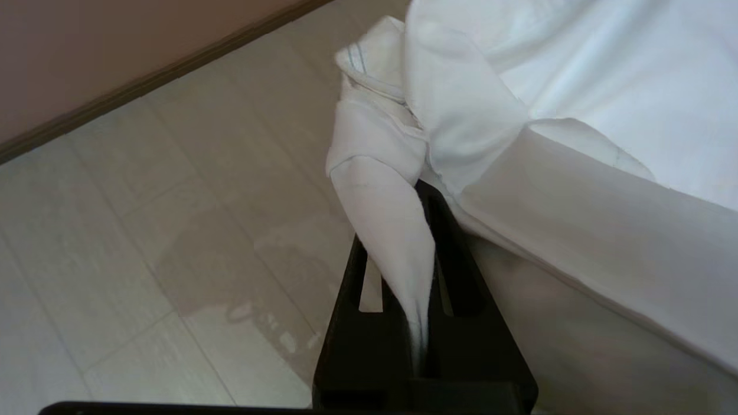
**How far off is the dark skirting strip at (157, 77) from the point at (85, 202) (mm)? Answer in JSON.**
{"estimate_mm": 337}

